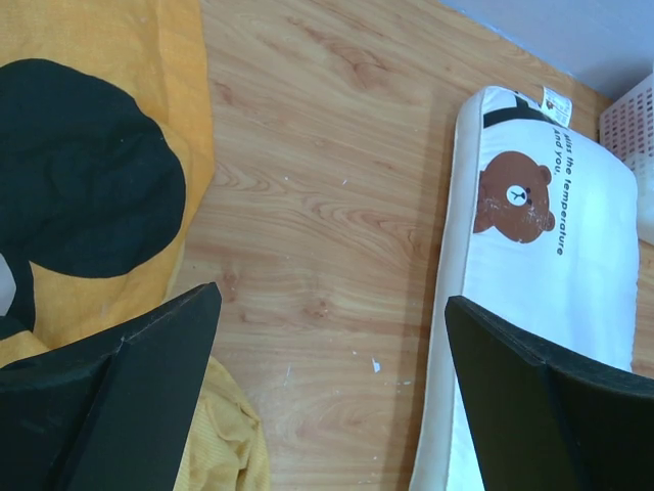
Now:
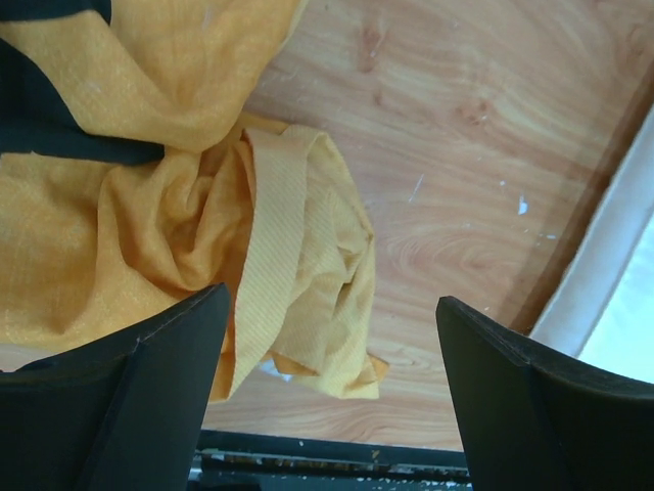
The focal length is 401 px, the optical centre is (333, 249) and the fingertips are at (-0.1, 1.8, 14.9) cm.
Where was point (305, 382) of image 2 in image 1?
out of view
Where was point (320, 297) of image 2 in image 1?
[219, 487]
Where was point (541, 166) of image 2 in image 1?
[379, 332]
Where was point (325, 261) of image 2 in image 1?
[213, 456]
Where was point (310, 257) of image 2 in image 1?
[200, 456]
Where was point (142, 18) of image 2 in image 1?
[58, 317]
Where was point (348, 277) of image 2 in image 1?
[243, 463]
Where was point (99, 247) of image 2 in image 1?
out of view
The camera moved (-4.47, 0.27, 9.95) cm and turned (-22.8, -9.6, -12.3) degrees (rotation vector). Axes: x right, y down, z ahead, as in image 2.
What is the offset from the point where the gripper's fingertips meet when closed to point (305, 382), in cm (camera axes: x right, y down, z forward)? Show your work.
In image 1: out of view, so can't triangulate
Estimated depth ≈ 28.9 cm
Right of the camera = (x - centre x) * depth / focal length = (305 - 333) * 28.9 / 401 = -2.0 cm
Down from the camera = (y - centre y) * depth / focal length = (382 - 249) * 28.9 / 401 = 9.6 cm
Offset = (right, down, depth) - fingertips = (-2.0, 9.6, 28.9) - (-0.1, 1.8, 14.9) = (-1.9, 7.8, 14.0) cm
Would closing now pinch that exact spot? no
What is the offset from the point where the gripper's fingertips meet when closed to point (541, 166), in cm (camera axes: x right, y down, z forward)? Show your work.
In image 1: (379, 332)
Lens distortion: small
With the camera's turn undone = (379, 332) rotated by (22.8, 9.6, 12.3) degrees = (447, 187)
Shift in x = 447 - 541 = -94 px
Pixels from centre = 447 - 333 = 114 px
Depth = (focal length * move right - pixels from centre * move ahead) / shift = (401 * (-4.47) - 114 * 9.95) / (-94) = (-1792.47 - 1134.3) / (-94) = -2926.77 / (-94) = 31.1 cm
Right of the camera ≈ 16.3 cm
Down from the camera ≈ -6.5 cm
Offset = (right, down, depth) - fingertips = (16.3, -6.5, 31.1) - (-0.1, 1.8, 14.9) = (16.4, -8.3, 16.2) cm
Would closing now pinch that exact spot? no
